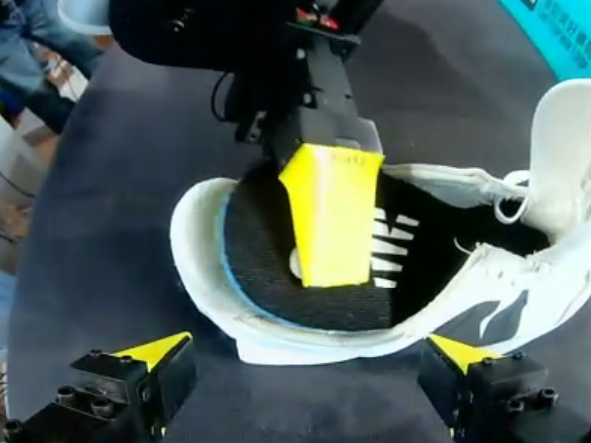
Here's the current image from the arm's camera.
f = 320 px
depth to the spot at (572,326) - 180 millimeters
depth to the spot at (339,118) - 90 millimeters
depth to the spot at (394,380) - 182 millimeters
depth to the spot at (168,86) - 304 millimeters
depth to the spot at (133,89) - 308 millimeters
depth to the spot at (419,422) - 169 millimeters
